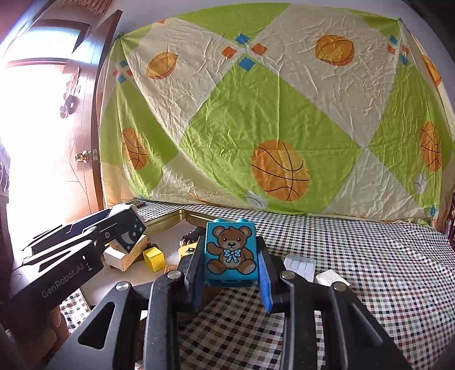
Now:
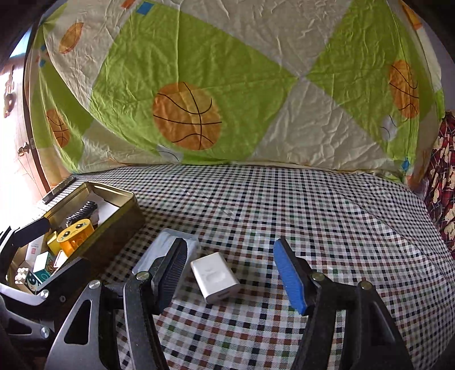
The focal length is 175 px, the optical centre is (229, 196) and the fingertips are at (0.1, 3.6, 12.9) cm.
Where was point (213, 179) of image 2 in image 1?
[299, 225]
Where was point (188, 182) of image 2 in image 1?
[279, 226]
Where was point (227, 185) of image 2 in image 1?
[311, 230]
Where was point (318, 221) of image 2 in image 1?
[378, 253]
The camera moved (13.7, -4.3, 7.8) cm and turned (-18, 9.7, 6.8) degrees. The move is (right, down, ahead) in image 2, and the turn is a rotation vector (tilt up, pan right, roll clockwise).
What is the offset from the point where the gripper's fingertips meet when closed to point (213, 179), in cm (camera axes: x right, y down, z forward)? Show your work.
In image 1: (299, 225)
Lens distortion: too large to triangulate
Depth by eye ≈ 36.5 cm
Right of the camera ≈ -3.3 cm
Down from the camera ≈ -3.4 cm
Offset = (right, down, depth) - fingertips = (-3.3, -3.4, 36.5) - (0.1, 3.6, 12.9) = (-3.4, -7.0, 23.6) cm
If I closed now, would that point be between the fingertips? no
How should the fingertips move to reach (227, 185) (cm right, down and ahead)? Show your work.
In image 1: (311, 230)
Lens distortion: too large to triangulate
Depth by eye ≈ 34.3 cm
Right of the camera = (x - centre x) * depth / focal length = (227 - 229) * 34.3 / 175 = -0.4 cm
Down from the camera = (y - centre y) * depth / focal length = (185 - 196) * 34.3 / 175 = -2.2 cm
Offset = (right, down, depth) - fingertips = (-0.4, -2.2, 34.3) - (0.1, 3.6, 12.9) = (-0.5, -5.8, 21.4) cm
If I closed now, would that point be between the fingertips? no
